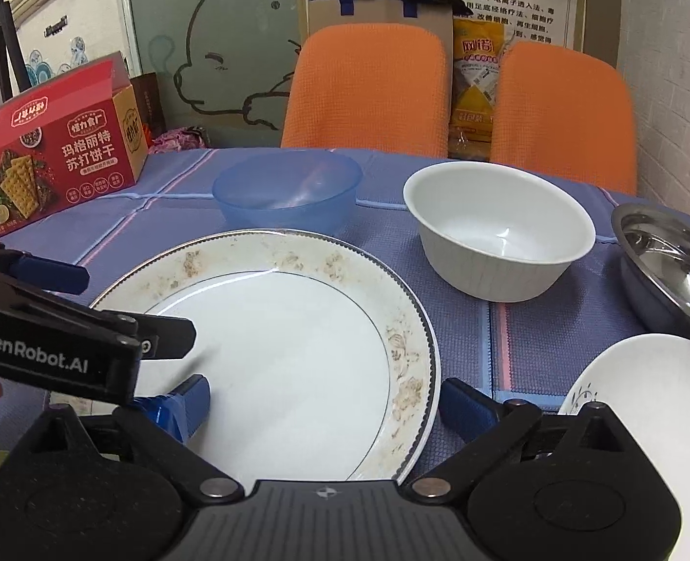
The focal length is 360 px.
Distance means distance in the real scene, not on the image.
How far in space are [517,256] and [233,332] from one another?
0.183m

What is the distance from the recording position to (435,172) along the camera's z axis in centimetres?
22.5

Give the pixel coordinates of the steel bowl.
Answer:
[669, 272]

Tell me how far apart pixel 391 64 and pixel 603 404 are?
76.4 cm

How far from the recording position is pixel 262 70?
1217 millimetres

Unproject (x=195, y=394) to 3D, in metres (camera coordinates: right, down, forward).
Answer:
(-0.055, 0.042, 0.122)

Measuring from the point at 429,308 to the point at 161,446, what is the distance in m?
0.159

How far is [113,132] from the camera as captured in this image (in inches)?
12.23

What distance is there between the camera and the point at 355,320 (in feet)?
0.551

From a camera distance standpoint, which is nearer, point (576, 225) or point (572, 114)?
point (576, 225)

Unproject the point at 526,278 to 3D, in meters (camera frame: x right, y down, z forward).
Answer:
(0.089, -0.002, 0.163)

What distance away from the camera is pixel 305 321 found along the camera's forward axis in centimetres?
17.8

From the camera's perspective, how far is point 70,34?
1159mm

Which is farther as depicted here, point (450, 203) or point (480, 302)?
point (450, 203)

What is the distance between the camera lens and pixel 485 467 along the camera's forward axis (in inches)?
2.42

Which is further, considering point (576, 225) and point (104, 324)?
point (576, 225)

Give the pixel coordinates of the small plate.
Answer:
(661, 399)

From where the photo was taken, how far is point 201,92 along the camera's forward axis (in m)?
1.318

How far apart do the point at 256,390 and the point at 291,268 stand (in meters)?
0.076
